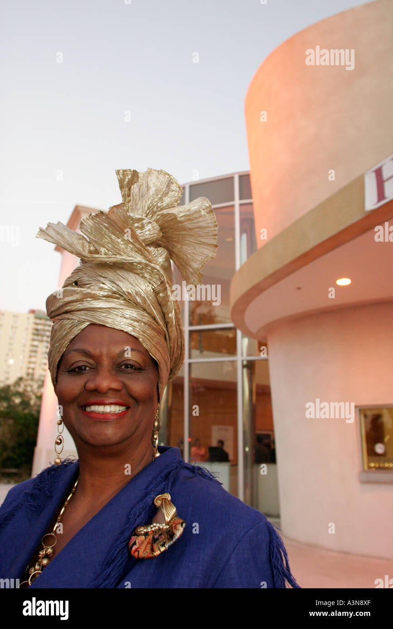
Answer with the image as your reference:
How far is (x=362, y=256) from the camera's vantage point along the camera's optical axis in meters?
4.60

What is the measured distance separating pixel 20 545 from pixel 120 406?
1.72 feet

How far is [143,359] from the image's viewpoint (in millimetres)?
1335

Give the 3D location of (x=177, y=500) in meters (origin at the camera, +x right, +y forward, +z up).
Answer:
(-0.05, 1.21, -0.47)

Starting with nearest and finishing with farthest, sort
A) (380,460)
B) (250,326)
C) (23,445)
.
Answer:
(380,460) → (250,326) → (23,445)

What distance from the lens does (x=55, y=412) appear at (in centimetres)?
1228

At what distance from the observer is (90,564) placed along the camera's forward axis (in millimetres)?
1141

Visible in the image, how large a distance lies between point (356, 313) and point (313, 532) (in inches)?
119

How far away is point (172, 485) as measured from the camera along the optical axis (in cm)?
126

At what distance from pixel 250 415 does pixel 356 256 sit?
246 inches

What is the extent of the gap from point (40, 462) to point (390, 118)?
39.5 ft

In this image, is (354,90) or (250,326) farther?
(250,326)

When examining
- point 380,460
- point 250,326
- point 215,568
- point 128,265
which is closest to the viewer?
point 215,568

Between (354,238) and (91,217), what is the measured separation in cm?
333

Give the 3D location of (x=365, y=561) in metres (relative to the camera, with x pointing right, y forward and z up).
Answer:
(2.03, 5.73, -2.97)

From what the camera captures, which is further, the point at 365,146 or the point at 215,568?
the point at 365,146

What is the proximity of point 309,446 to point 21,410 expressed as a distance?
15.1 metres

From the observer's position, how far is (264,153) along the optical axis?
7625mm

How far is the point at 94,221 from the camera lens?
1373 mm

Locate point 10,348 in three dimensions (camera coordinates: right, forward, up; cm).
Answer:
(-2343, 5997, -430)

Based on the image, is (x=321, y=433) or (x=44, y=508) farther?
(x=321, y=433)

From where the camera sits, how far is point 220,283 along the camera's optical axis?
11.3 metres

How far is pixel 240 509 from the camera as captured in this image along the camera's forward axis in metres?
1.14
